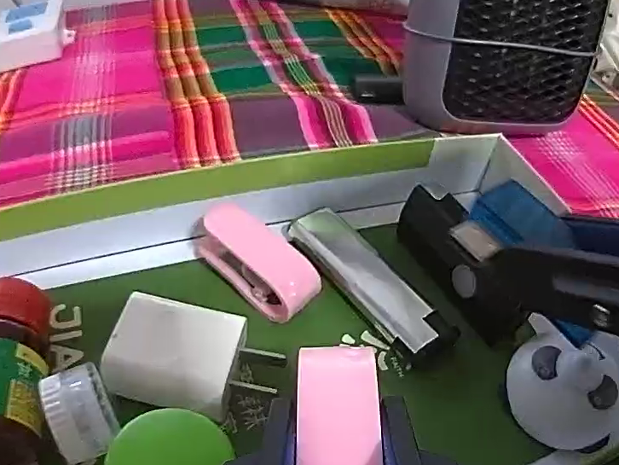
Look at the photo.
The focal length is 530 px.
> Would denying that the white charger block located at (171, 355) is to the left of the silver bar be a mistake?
yes
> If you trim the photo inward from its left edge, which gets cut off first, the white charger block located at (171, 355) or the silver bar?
the white charger block
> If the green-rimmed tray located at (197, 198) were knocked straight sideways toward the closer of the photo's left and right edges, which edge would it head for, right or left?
left
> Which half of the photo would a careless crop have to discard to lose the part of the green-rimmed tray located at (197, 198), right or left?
left
